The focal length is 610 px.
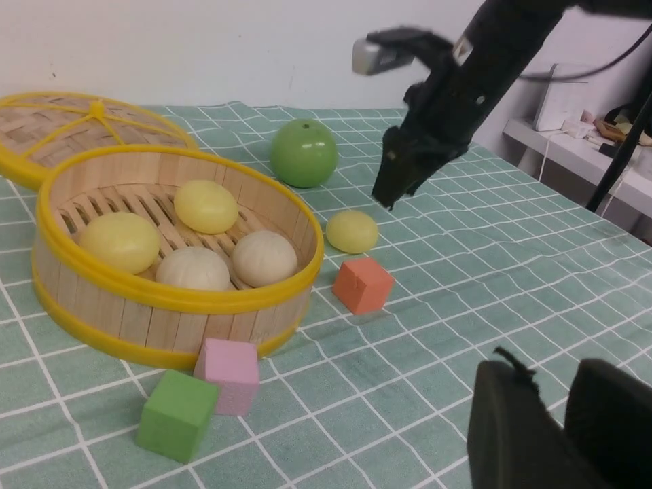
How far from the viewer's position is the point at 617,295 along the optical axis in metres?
0.734

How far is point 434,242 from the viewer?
71.1cm

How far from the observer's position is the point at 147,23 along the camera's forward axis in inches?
29.02

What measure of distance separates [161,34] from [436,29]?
515 mm

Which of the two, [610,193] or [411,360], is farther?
[610,193]

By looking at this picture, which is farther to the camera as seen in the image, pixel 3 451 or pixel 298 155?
pixel 298 155

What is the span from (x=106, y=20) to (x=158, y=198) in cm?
28.6

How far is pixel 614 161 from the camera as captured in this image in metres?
1.116

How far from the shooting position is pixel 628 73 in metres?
1.546

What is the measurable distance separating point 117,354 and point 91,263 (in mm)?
67

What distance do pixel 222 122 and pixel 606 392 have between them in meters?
0.757

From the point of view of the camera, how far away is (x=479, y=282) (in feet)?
2.157

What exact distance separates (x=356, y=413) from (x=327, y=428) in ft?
0.096

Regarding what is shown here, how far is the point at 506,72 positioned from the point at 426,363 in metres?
0.240

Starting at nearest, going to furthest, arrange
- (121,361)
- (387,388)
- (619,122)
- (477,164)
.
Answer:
1. (121,361)
2. (387,388)
3. (477,164)
4. (619,122)

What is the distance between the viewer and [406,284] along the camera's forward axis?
606mm

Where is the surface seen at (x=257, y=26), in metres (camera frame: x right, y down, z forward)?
(-0.093, -0.298, 0.839)

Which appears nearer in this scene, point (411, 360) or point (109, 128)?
point (411, 360)

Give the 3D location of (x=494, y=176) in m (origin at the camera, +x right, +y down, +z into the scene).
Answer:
(0.268, -0.108, 0.989)

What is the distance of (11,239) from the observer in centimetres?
47.6

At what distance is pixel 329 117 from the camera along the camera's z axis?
97.4cm

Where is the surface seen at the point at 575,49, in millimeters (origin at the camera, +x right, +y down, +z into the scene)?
(547, -428, 1379)

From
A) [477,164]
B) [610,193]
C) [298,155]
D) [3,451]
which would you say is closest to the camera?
[3,451]
